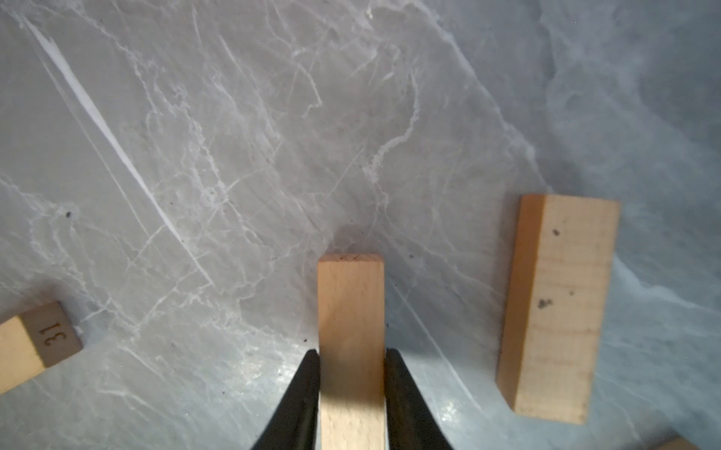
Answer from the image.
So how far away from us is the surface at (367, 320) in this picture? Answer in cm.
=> around 8.8 cm
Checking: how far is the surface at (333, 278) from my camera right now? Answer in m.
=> around 0.090 m
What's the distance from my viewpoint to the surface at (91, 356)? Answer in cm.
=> around 11.9 cm
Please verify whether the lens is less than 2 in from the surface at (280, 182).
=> no
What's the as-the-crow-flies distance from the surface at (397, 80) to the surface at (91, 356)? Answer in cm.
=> around 18.1 cm
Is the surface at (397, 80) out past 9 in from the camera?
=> no
